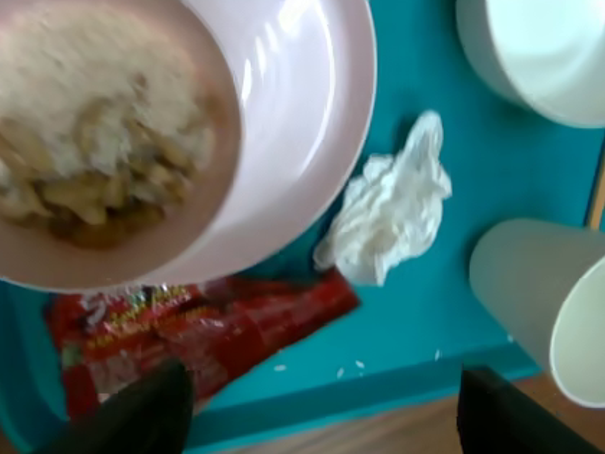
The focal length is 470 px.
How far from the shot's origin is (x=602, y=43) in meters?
0.237

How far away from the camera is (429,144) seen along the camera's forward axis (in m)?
0.225

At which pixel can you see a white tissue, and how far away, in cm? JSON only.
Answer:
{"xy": [391, 202], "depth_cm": 23.0}

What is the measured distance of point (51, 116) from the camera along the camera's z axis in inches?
7.15

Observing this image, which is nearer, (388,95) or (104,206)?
(104,206)

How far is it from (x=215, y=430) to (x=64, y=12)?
20.8 cm

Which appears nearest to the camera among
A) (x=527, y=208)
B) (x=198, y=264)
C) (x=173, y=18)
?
(x=173, y=18)

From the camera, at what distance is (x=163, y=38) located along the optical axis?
18.3 centimetres

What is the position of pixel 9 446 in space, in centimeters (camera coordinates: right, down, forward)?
(-14.6, 11.0, 24.3)

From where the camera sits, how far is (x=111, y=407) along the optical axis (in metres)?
0.072

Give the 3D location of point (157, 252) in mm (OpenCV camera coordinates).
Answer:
(-58, 10, 191)

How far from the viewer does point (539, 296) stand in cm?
20.0

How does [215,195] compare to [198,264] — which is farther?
[198,264]

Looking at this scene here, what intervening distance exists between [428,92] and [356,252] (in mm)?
91

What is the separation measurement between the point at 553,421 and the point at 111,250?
175 millimetres

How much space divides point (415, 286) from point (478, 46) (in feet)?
0.427

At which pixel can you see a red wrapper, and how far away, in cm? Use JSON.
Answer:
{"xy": [211, 333], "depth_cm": 22.3}

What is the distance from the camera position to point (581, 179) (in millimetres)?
269

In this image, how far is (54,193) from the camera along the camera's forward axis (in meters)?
0.185
